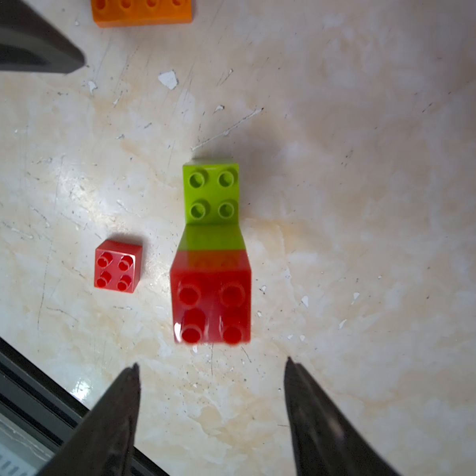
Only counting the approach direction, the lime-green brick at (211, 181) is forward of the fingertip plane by 8.3 centimeters.
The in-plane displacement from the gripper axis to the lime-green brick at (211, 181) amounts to 0.1 centimeters left and 4.3 centimeters up.
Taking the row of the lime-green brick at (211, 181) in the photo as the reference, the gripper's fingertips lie below it.
